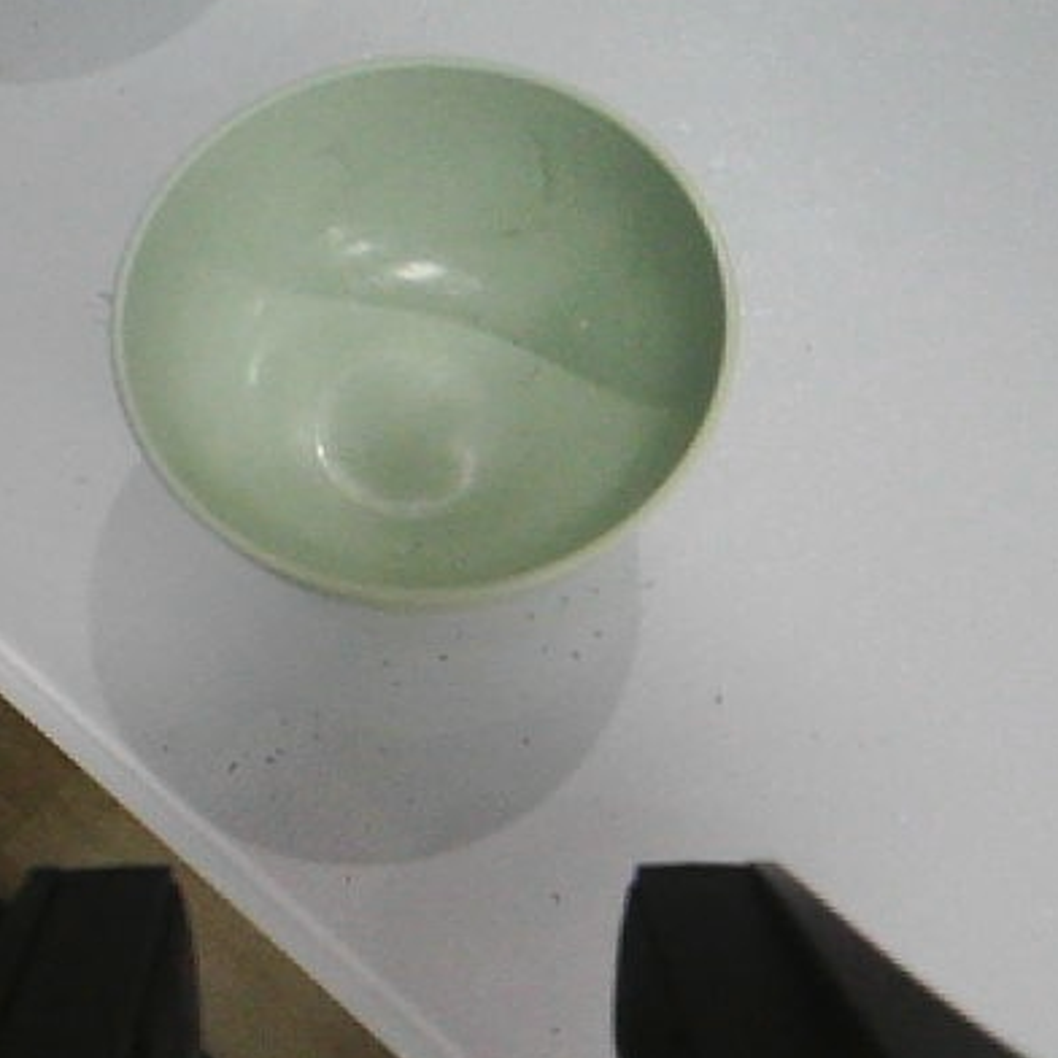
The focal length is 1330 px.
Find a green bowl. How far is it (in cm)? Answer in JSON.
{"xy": [422, 314], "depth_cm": 34.0}
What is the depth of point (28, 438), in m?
0.349
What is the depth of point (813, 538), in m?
0.335
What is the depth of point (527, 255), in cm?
33.0
